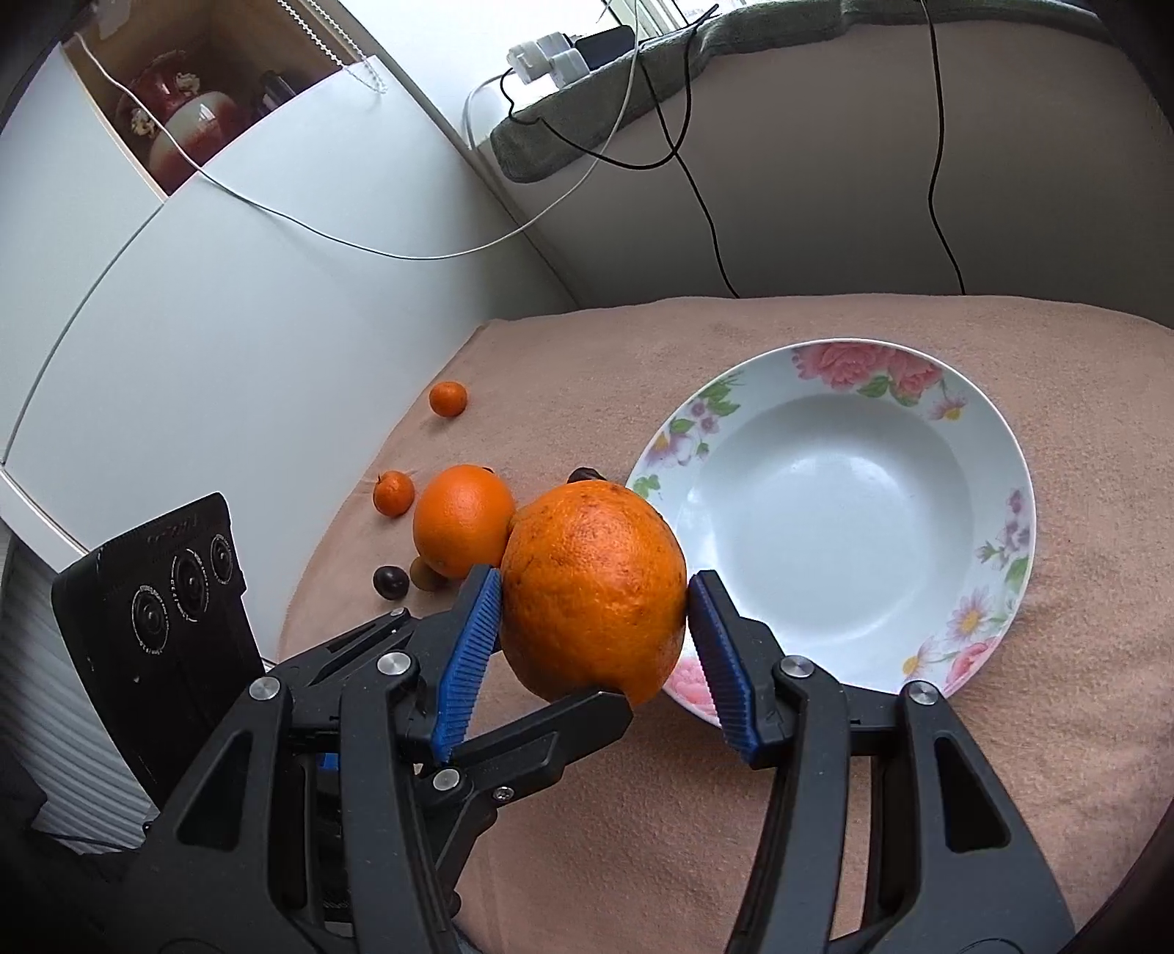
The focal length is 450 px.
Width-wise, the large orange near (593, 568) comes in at 4.8 centimetres.
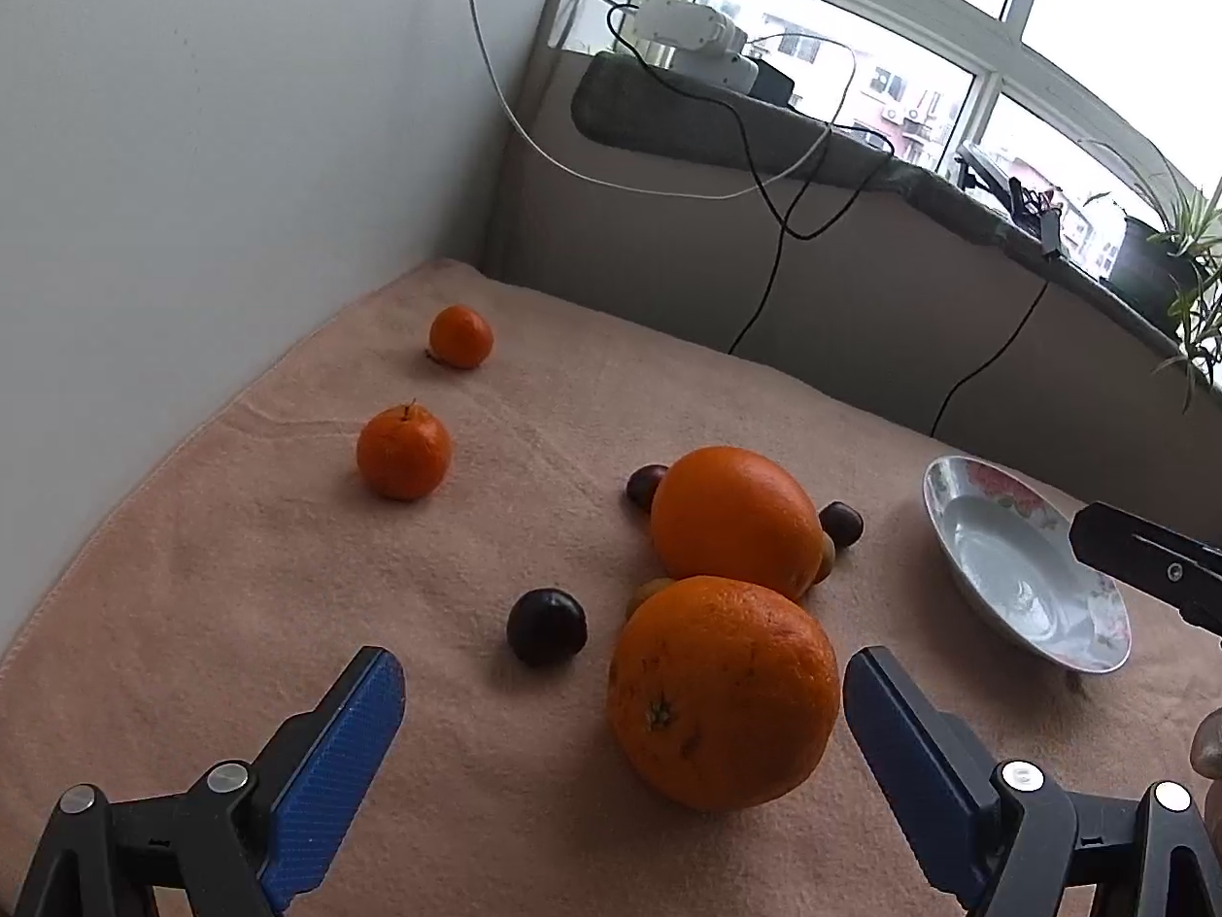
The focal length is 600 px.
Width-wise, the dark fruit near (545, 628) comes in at 2.7 centimetres.
